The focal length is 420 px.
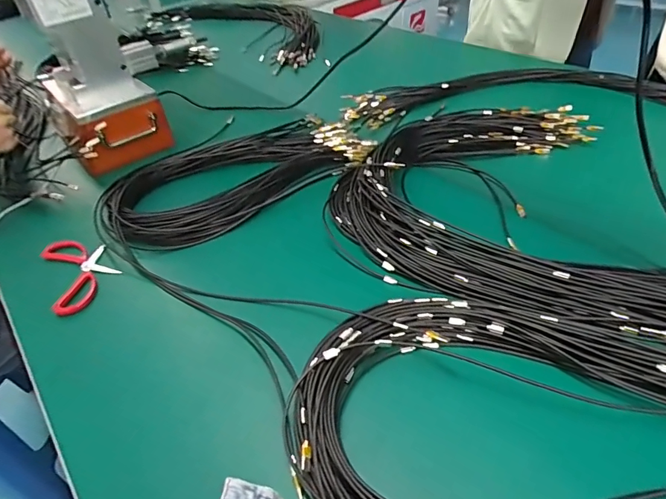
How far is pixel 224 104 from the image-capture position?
1.108 metres

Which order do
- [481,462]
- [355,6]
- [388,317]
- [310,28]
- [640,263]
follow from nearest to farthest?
[481,462] → [388,317] → [640,263] → [310,28] → [355,6]

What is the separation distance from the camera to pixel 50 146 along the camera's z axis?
40.82 inches

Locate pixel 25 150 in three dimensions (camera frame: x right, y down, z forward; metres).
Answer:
(-0.636, -0.204, 0.878)

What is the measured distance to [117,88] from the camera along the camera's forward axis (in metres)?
0.839

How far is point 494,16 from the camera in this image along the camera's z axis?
116.4 centimetres

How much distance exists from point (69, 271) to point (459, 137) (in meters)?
0.721

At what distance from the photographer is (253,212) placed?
2.277 feet

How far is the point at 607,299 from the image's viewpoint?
1.571ft

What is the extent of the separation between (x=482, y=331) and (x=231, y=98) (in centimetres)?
93.0

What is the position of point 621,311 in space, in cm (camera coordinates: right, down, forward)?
(31.9, 6.8, 47.0)

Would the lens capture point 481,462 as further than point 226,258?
No

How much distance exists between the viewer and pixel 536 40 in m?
1.146

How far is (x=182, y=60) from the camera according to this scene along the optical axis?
1301 mm

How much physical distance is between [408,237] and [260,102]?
0.733 m

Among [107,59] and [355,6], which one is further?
[355,6]

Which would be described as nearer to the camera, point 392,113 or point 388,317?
point 388,317

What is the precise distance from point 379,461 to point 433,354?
0.406ft

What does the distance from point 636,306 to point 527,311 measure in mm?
113

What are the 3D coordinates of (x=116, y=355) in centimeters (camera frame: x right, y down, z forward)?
(-47.4, 23.3, 92.8)

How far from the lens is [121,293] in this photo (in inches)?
31.21

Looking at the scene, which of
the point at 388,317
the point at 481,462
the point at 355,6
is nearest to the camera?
the point at 481,462

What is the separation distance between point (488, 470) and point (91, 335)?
784 mm
